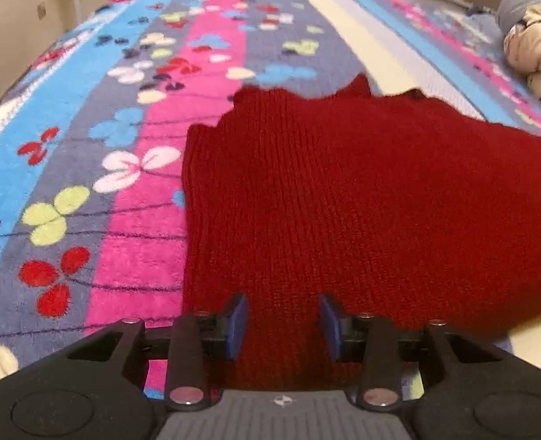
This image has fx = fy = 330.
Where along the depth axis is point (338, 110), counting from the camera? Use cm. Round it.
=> 32
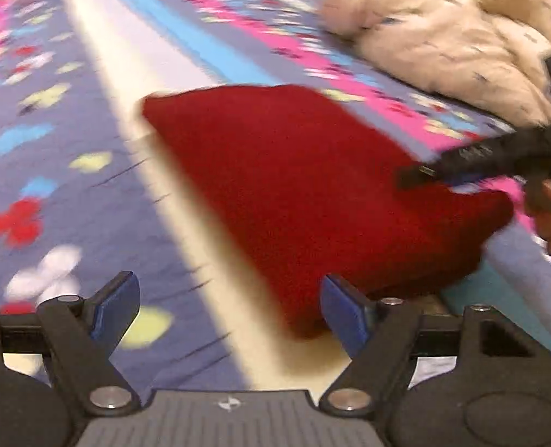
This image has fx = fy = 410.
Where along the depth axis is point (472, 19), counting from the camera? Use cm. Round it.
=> 76
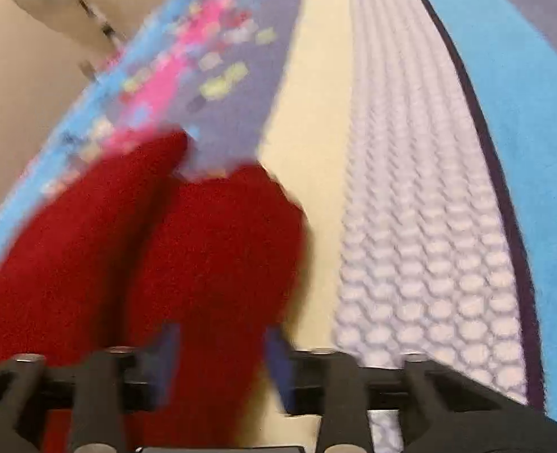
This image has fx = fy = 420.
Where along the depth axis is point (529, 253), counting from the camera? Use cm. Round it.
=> 22
